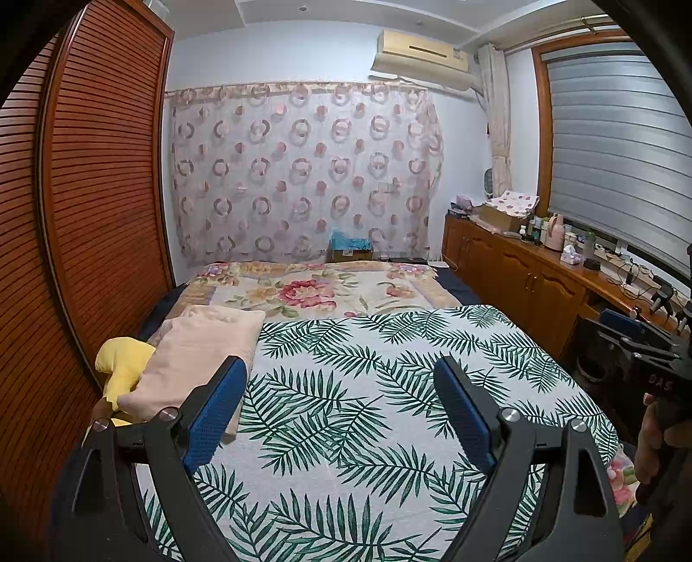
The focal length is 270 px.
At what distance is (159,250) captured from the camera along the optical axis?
1.002 metres

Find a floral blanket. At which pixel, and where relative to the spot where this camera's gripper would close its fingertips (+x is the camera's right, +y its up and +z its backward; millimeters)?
(312, 289), offset (-126, 37, -1076)

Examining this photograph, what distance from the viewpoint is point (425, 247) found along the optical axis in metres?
2.133

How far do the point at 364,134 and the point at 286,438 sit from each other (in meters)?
2.006

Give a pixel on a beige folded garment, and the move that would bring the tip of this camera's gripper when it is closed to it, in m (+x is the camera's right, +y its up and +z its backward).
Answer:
[197,350], offset (-0.199, -0.050, -0.199)

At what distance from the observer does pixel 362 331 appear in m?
0.457

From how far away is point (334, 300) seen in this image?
1.127 metres

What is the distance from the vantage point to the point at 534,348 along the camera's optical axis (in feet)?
1.311

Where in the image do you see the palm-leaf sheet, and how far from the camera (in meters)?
(346,389), 0.339 meters

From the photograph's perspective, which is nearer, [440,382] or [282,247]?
[440,382]

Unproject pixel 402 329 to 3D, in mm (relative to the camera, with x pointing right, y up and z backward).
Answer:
(112, -69, -468)

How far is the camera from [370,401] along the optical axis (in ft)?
1.051

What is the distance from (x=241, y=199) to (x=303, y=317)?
4.253 feet

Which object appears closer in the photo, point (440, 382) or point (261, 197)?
point (440, 382)

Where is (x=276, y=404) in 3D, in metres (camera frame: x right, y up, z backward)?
(-0.080, -0.144, -0.310)

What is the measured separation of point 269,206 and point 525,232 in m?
1.827

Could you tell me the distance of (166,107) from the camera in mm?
1381

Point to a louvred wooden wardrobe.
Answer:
(87,215)

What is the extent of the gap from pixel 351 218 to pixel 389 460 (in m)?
1.918

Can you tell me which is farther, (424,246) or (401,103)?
(424,246)

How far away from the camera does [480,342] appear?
1.405ft
